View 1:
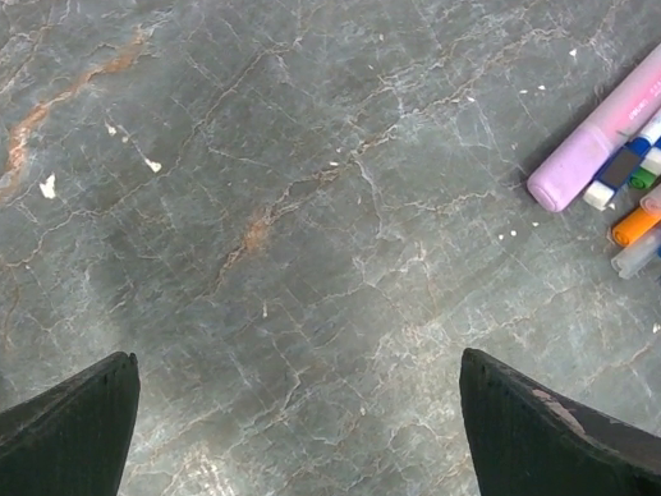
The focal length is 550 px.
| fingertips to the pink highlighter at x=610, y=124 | 22.7 cm. |
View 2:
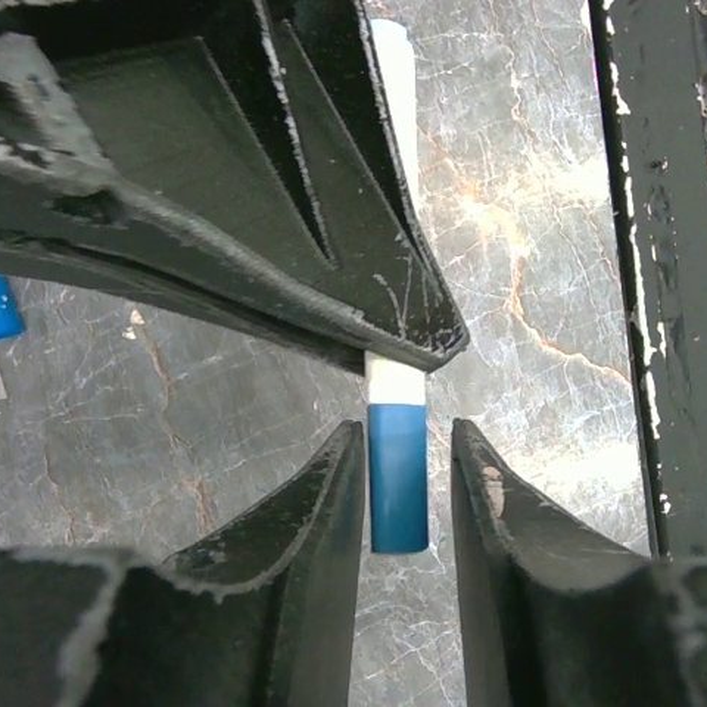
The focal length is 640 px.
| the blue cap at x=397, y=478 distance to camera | 13.0 cm. |
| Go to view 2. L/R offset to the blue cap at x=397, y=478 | Left: 0.2 cm. |
